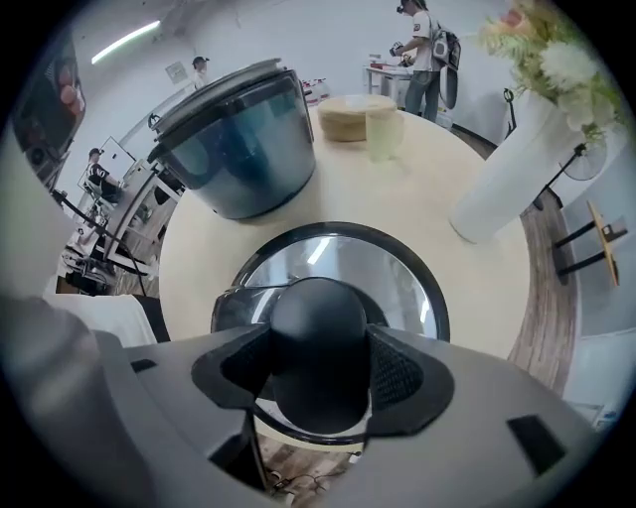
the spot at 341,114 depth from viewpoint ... 10.5 inches
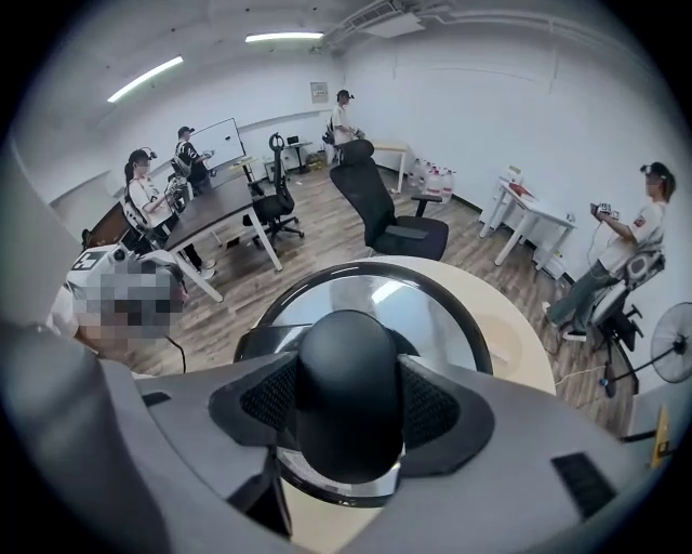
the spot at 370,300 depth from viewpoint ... 5.1 inches
